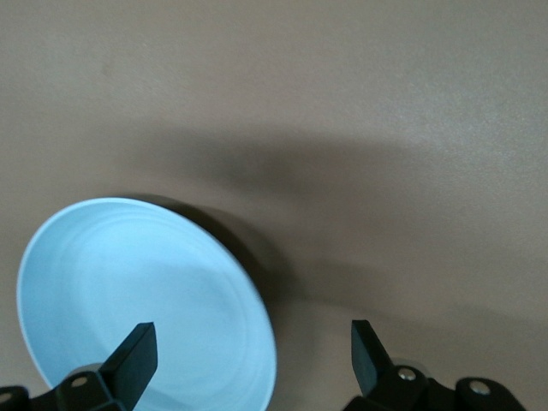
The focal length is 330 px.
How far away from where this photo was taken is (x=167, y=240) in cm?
23.3

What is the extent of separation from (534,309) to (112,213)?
0.268 meters

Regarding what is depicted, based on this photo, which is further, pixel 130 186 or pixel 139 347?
pixel 130 186

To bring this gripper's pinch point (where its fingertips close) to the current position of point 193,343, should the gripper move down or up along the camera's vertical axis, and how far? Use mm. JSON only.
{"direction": "down", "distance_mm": 43}

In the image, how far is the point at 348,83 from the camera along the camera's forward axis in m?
0.190

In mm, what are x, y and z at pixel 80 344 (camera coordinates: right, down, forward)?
(-159, 112, 267)

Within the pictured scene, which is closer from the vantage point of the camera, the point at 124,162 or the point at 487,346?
the point at 487,346

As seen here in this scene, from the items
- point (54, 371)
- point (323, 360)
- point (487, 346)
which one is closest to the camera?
point (487, 346)

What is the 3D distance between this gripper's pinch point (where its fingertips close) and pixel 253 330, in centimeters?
6.9

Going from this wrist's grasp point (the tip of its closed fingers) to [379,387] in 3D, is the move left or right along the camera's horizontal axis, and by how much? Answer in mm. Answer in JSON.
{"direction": "right", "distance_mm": 42}

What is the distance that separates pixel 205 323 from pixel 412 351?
0.142 metres

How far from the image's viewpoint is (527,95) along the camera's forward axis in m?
0.168

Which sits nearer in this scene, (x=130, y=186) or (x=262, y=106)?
(x=262, y=106)

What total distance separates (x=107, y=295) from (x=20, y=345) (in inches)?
4.74

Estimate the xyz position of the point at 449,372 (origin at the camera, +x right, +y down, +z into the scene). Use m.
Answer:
(0.107, 0.103, 0.204)

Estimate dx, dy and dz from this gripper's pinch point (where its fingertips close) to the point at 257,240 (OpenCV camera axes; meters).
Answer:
(-0.002, -0.037, 0.058)

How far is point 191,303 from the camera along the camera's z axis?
24.1 centimetres

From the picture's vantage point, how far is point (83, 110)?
240 millimetres

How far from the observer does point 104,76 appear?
0.230 meters

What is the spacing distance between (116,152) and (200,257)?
99 millimetres

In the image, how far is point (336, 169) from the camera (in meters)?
0.200

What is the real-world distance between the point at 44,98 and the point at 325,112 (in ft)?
0.695

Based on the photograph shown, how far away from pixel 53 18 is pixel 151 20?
80 millimetres

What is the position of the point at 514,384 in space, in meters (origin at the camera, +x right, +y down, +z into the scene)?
(0.141, 0.105, 0.195)

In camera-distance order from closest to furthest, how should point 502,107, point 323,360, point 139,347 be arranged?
point 139,347
point 502,107
point 323,360

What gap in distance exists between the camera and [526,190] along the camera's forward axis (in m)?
0.176

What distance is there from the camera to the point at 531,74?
0.166 metres
